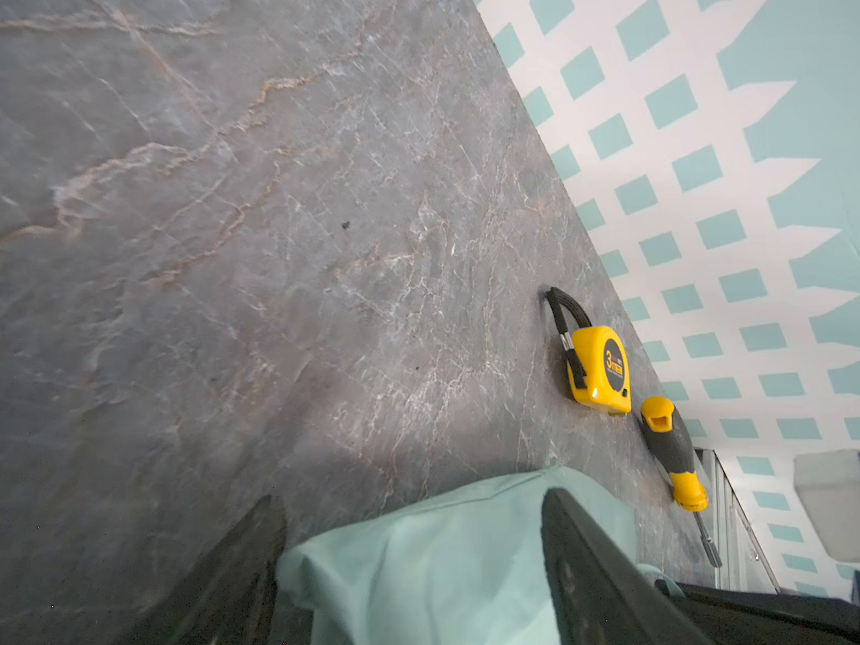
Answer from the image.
1. Would the yellow tape measure @ (600, 372) be close enough for the gripper fingertips to reach if they can move at most 32 cm in a straight line?
Yes.
2. The yellow-black screwdriver @ (672, 452) left of the jaws?
No.
